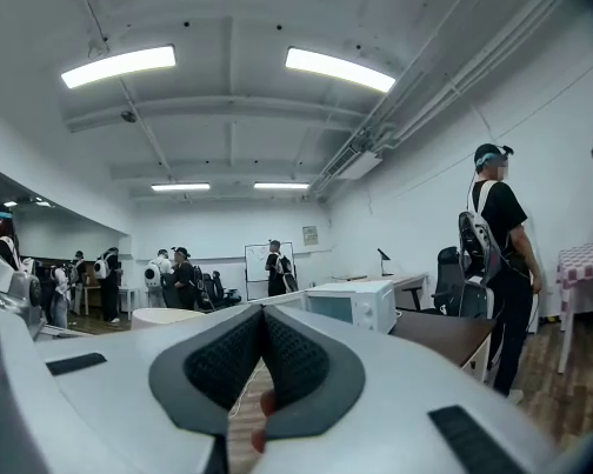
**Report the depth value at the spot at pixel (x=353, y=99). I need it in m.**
2.40 metres

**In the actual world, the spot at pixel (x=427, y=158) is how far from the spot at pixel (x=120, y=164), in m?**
5.92 metres

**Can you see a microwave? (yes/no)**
yes

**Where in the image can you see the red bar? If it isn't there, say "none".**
none

